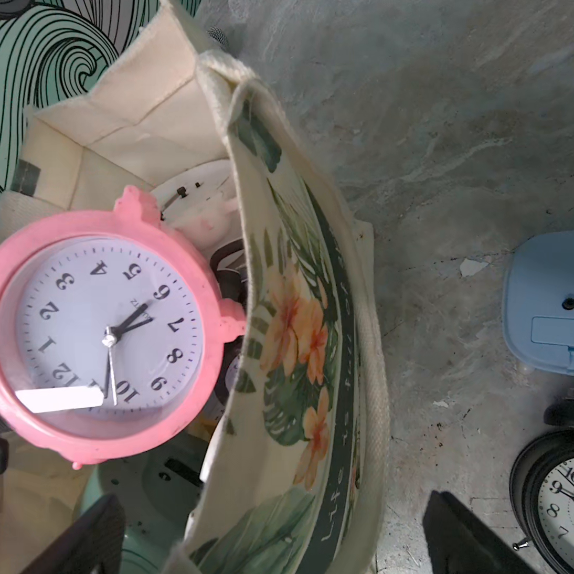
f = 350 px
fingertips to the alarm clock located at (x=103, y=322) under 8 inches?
yep
